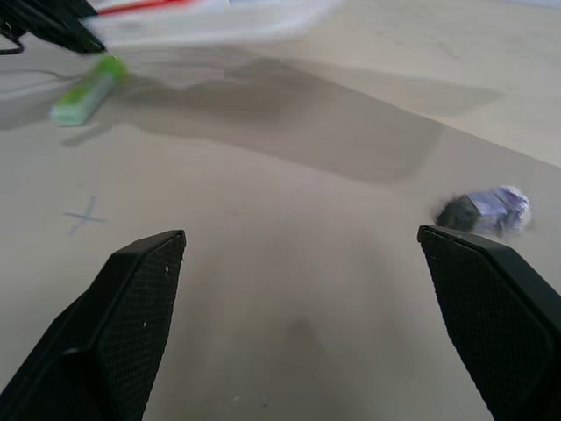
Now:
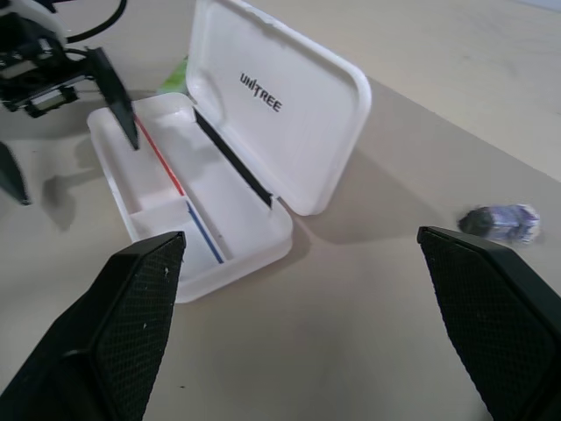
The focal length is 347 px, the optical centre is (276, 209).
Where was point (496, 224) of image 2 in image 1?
[482, 213]
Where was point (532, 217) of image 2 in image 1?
[520, 200]
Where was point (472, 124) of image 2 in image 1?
[425, 110]
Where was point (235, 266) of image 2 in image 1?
hidden
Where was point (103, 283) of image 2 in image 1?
on the gripper
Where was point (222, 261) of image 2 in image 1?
hidden
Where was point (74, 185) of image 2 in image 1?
out of view
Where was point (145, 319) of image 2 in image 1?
on the gripper
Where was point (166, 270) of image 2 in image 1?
on the gripper
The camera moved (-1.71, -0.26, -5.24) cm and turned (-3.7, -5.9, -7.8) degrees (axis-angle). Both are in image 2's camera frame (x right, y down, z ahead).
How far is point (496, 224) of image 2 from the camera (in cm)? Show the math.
Same point in image 1: (482, 213)
Lens distortion: small
With the camera's turn undone = (482, 213) rotated by (3.7, 5.9, 7.8) degrees = (532, 223)
Disparity in x = 532 − 496 = 36 px
Pixels from centre = 532 − 276 = 256 px
Depth = (focal length × move right − pixels from centre × move ahead) / disparity = (347 × (-1.71) − 256 × (-5.24)) / 36 = (-593.37 − (-1341.44)) / 36 = 748.07 / 36 = 20.8 cm
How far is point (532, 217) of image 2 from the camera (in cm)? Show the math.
Same point in image 1: (520, 200)
Lens distortion: small
With the camera's turn undone = (520, 200) rotated by (3.7, 5.9, 7.8) degrees = (578, 215)
Disparity in x = 578 − 532 = 46 px
Pixels from centre = 578 − 276 = 302 px
Depth = (focal length × move right − pixels from centre × move ahead) / disparity = (347 × (-1.71) − 302 × (-5.24)) / 46 = (-593.37 − (-1582.48)) / 46 = 989.11 / 46 = 21.5 cm
